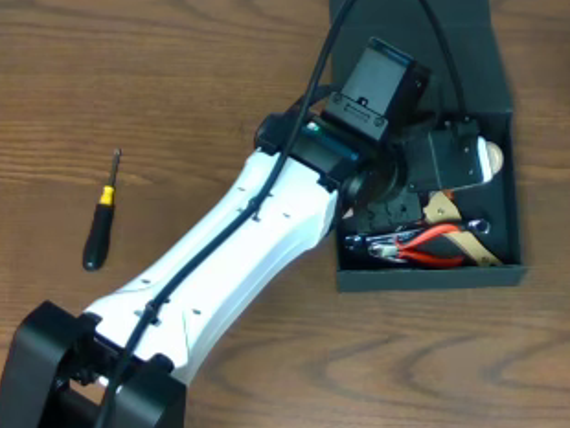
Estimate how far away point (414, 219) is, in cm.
73.8
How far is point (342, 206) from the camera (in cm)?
59.4
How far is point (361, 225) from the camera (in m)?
0.76
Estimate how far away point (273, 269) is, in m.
0.54
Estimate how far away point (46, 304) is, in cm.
44.5
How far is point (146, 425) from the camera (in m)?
0.42
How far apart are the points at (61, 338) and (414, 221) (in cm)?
36.5
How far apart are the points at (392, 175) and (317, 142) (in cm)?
13.4
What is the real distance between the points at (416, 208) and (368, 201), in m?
0.12
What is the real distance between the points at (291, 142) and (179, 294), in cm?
14.6
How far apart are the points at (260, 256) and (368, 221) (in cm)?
25.2
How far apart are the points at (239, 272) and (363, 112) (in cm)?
18.5
